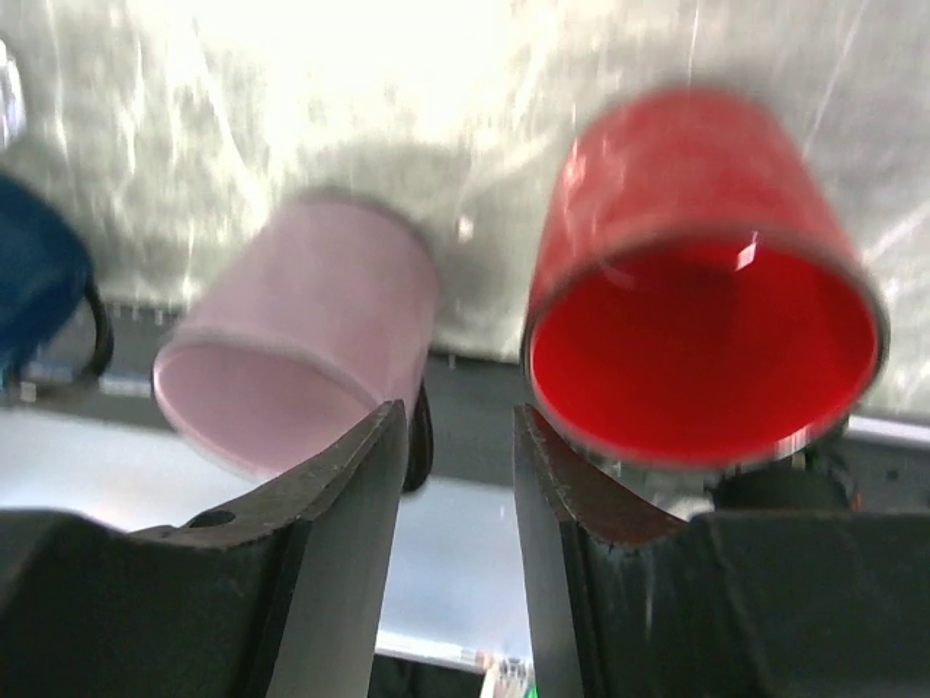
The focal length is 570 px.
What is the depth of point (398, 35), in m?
0.18
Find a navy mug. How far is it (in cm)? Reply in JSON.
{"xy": [37, 291], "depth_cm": 24.7}
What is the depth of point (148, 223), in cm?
25.8
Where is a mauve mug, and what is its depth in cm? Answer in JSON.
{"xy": [298, 342], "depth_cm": 17.0}
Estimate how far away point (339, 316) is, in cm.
18.4
